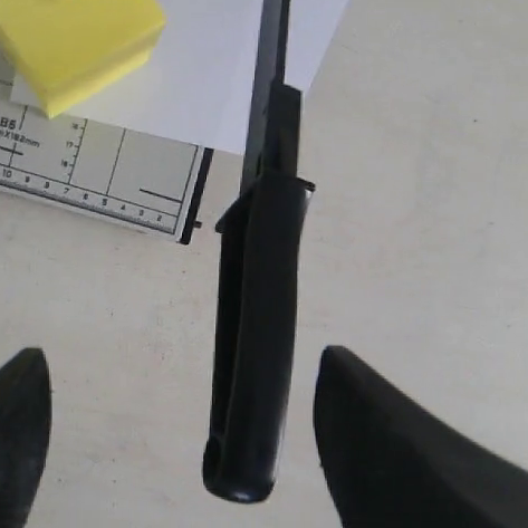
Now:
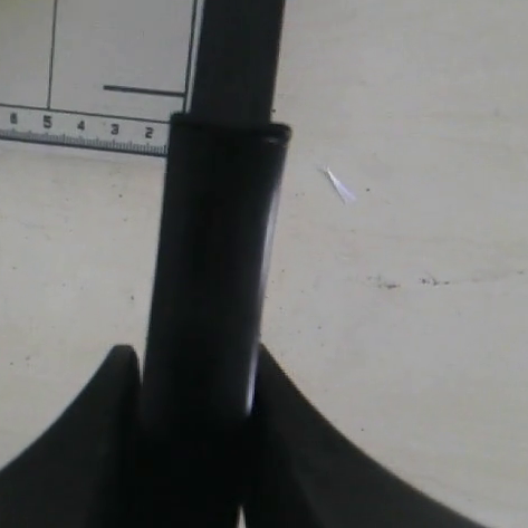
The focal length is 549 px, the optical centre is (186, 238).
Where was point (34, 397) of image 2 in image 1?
hidden
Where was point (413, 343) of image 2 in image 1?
hidden
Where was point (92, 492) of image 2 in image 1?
on the gripper
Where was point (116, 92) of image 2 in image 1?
[145, 193]
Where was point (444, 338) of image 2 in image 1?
hidden
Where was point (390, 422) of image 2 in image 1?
hidden
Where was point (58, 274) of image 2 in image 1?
[65, 291]
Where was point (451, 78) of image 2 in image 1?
hidden
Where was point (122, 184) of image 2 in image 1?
[117, 241]
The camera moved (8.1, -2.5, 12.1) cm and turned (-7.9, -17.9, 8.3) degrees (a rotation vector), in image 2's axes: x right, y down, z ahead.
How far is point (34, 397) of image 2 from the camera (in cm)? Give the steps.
Same point in image 1: hidden, so can't triangulate
Estimated depth: about 21.4 cm
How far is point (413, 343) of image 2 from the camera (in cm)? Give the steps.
Same point in image 1: hidden, so can't triangulate
Estimated depth: about 19.6 cm
